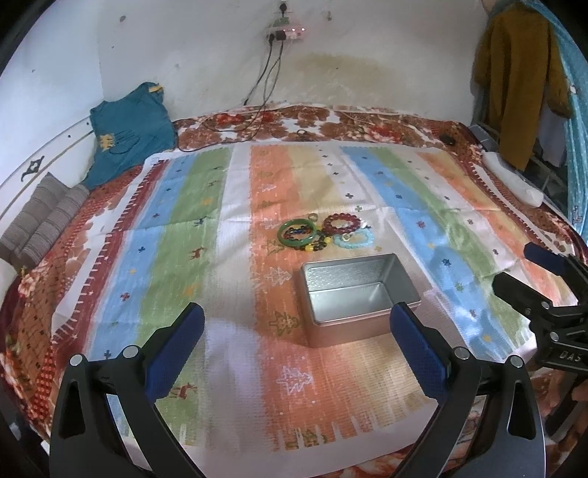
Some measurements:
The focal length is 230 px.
Input: The striped cloth at [204, 256] — depth, in mm? Return JSON.
Output: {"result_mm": 367}
Input: The open rectangular silver metal tin at [358, 293] — depth, in mm? Return JSON.
Output: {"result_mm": 319}
Input: Point [367, 269] — depth, in mm? Return JSON.
Output: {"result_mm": 311}
Input: The teal garment at [130, 130] — depth, in mm? Return JSON.
Output: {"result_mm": 668}
